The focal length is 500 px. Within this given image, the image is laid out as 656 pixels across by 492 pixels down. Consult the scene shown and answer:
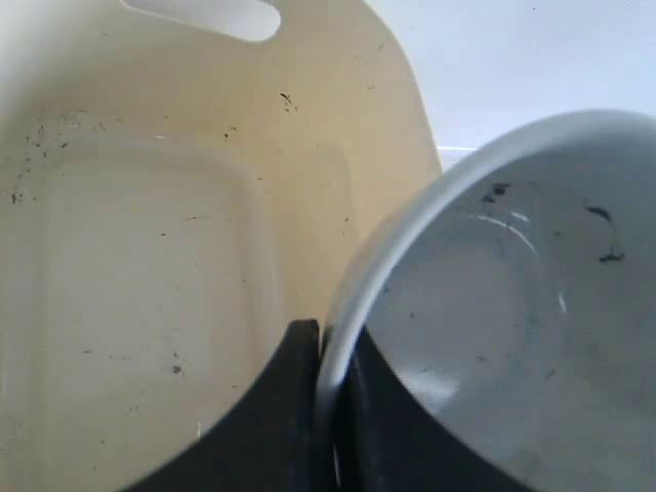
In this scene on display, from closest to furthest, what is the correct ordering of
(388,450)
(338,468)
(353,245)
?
(388,450) → (338,468) → (353,245)

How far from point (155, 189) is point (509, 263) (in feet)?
0.710

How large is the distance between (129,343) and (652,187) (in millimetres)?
238

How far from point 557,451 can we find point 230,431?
0.122 metres

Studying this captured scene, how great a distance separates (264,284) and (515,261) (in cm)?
18.6

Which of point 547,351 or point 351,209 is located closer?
point 547,351

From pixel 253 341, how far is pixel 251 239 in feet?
0.214

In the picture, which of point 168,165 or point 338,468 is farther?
point 168,165

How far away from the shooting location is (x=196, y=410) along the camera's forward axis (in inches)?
10.45

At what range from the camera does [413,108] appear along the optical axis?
0.241 meters

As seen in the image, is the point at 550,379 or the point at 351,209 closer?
the point at 550,379

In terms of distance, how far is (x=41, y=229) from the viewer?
260 mm

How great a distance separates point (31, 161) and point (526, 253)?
0.808 feet

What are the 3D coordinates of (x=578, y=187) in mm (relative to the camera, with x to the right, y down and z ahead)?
(67, -9, 135)

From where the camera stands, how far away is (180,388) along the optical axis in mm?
266

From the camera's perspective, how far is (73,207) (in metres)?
0.272

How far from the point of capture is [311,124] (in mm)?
290

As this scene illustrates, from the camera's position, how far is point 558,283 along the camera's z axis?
0.528 ft

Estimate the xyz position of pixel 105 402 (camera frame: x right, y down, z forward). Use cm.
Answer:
(-10.7, 8.7, 24.6)

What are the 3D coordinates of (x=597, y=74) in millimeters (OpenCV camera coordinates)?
(206, -113, 387)

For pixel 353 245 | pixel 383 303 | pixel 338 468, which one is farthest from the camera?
pixel 353 245

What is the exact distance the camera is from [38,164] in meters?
0.270

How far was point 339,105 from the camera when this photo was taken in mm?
272
